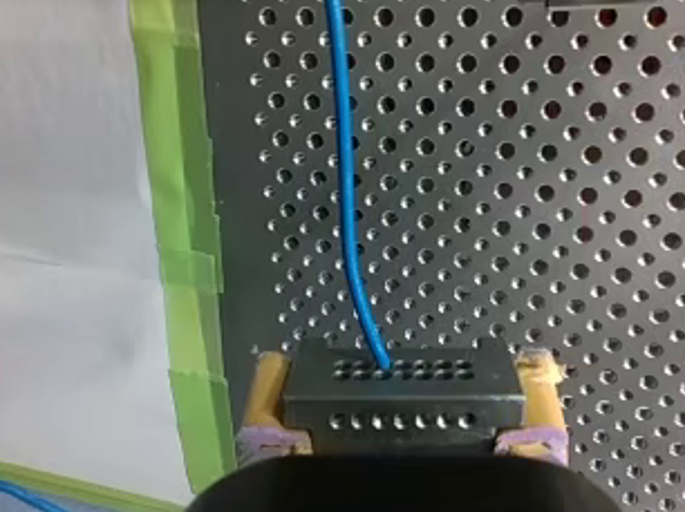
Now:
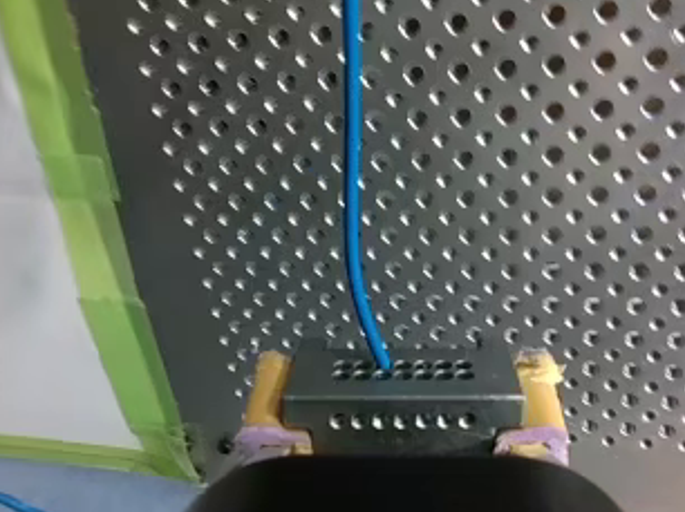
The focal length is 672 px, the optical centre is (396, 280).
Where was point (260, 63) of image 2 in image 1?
[368, 198]
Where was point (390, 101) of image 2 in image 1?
[477, 242]
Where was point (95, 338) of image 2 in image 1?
[175, 405]
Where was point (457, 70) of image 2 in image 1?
[539, 224]
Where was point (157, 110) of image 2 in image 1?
[270, 223]
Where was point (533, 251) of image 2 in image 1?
[589, 381]
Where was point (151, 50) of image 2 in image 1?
[274, 176]
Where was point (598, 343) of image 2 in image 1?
[640, 468]
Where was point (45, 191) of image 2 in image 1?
[158, 276]
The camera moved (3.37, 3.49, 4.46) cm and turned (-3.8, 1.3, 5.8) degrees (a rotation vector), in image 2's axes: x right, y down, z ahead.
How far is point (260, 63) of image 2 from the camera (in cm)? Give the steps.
Same point in image 1: (368, 198)
Lens distortion: small
With the camera's turn undone = (368, 198) rotated by (3.8, -1.3, -5.8) degrees = (342, 156)
Parallax in y = 156 - 63 = 93 px
Pixels from centre = 156 - 280 = -124 px
Depth = (focal length * move down - pixels from centre * move ahead) / parallax = (672 * 3.49 - (-124) * 4.46) / 93 = (2345.28 - (-553.04)) / 93 = 2898.32 / 93 = 31.2 cm
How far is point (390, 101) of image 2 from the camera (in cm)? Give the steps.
Same point in image 1: (477, 242)
Lens distortion: small
With the camera's turn undone = (477, 242) rotated by (3.8, -1.3, -5.8) degrees = (456, 190)
Parallax in y = 190 - 101 = 89 px
Pixels from centre = 190 - 280 = -90 px
Depth = (focal length * move down - pixels from centre * move ahead) / parallax = (672 * 3.49 - (-90) * 4.46) / 89 = (2345.28 - (-401.4)) / 89 = 2746.68 / 89 = 30.9 cm
